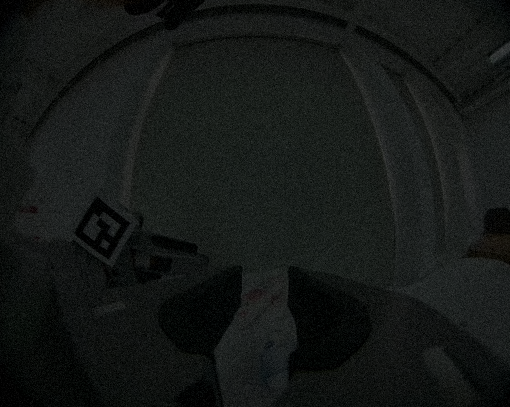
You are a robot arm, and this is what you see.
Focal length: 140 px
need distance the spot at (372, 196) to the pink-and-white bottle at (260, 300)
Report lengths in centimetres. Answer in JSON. {"answer_cm": 79.3}
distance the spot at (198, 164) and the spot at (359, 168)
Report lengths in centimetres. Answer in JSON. {"answer_cm": 86.0}
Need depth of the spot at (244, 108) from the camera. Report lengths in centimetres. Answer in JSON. {"answer_cm": 64.8}
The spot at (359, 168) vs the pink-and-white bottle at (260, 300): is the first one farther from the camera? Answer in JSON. {"answer": true}
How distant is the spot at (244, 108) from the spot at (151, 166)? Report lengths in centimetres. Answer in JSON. {"answer_cm": 57.6}
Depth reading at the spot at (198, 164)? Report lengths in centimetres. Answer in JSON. {"answer_cm": 61.9}
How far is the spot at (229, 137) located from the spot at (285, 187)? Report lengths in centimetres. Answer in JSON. {"answer_cm": 36.2}
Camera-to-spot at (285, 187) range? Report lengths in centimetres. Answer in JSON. {"answer_cm": 61.6}
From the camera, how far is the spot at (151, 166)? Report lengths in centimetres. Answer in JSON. {"answer_cm": 61.9}
